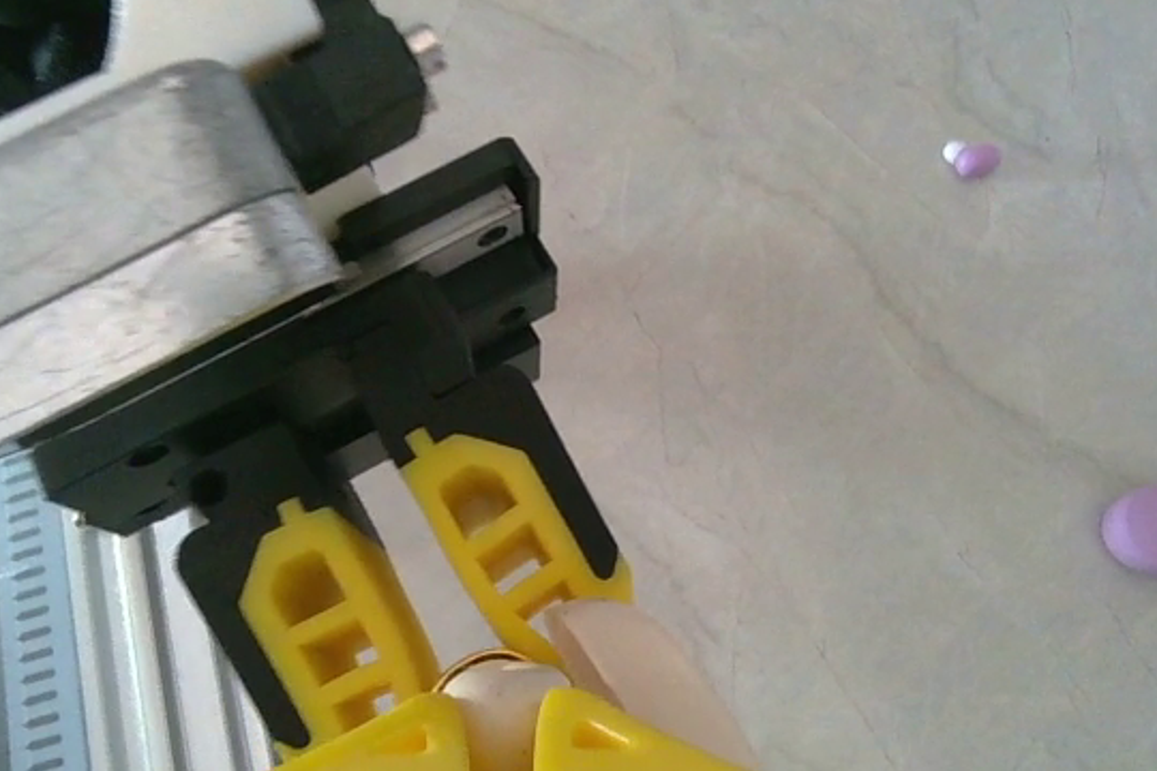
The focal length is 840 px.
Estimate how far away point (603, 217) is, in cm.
46.7
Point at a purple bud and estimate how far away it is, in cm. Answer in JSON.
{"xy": [969, 161], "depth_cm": 44.1}
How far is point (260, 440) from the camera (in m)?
0.148
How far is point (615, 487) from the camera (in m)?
0.420
